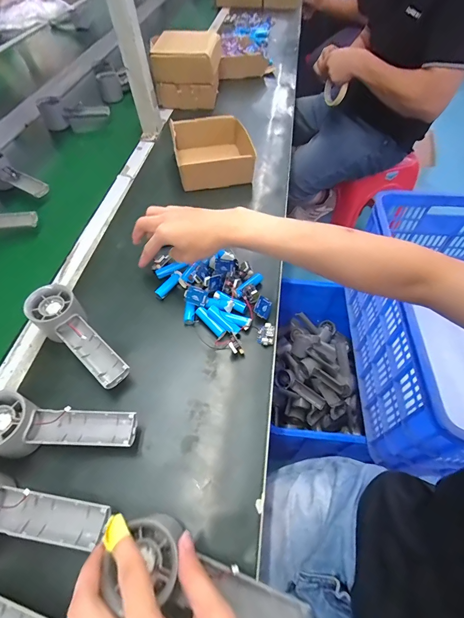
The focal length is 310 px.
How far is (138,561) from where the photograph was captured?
210mm

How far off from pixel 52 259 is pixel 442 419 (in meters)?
0.735

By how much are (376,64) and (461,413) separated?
87.8cm

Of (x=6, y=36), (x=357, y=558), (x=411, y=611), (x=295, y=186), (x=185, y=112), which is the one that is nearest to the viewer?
(x=411, y=611)

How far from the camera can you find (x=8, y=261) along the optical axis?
0.583 meters

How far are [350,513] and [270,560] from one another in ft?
0.392

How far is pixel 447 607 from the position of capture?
31.4 cm

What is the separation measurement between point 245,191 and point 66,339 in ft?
1.356

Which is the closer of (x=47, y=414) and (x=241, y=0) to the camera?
(x=47, y=414)

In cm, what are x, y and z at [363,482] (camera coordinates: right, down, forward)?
(19.3, 25.6, 46.0)

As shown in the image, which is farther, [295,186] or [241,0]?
[241,0]

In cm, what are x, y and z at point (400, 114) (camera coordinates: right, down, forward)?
(45.0, -51.9, 83.3)

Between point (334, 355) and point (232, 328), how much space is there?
2.014ft

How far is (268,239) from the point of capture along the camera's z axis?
0.368 metres

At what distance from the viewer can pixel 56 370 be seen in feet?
1.290

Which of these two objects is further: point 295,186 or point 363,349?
point 295,186

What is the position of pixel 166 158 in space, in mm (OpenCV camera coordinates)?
(-139, -317, 658)

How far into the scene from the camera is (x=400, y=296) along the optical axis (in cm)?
36.3

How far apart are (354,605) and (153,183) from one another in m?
0.700

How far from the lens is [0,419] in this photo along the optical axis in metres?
0.316

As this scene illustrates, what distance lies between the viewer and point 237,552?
0.293m

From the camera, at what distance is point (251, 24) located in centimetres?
108.3

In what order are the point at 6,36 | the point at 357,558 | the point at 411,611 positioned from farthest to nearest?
the point at 6,36, the point at 357,558, the point at 411,611
